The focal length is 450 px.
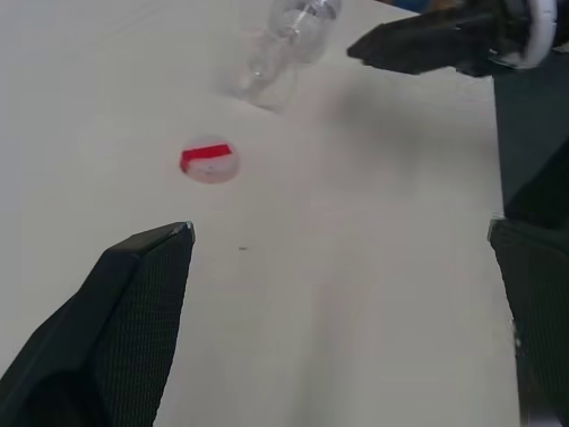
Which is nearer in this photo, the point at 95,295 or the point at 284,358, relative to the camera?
the point at 95,295

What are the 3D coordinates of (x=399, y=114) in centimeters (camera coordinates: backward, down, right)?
(-39.0, -8.8, 10.4)

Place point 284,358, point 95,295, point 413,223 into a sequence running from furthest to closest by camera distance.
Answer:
point 413,223 → point 284,358 → point 95,295

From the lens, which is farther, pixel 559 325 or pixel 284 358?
pixel 284 358

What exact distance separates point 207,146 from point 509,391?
0.24m

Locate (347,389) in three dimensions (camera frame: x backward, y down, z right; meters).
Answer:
(-0.213, 0.083, 0.030)

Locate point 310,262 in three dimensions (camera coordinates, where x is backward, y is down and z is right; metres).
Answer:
(-0.261, 0.028, 0.016)

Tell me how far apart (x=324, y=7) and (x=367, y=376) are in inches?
11.28

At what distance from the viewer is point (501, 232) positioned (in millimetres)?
97

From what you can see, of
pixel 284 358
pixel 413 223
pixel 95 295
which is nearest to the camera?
pixel 95 295

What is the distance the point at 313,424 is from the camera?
199mm

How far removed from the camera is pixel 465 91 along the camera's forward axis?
1.516 feet

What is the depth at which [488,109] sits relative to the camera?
17.87 inches

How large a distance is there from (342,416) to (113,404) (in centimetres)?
16.1

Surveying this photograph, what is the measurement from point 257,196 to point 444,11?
17.0 centimetres

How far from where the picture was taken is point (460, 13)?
267mm

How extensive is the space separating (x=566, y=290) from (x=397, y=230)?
0.727 ft

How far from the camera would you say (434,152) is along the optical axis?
0.36m

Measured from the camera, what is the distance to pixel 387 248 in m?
0.28

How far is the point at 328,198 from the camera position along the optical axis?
30.2 cm

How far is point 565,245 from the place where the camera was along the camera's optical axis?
7.4 cm

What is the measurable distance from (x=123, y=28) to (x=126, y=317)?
41.1 cm

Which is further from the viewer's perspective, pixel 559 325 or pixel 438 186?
pixel 438 186
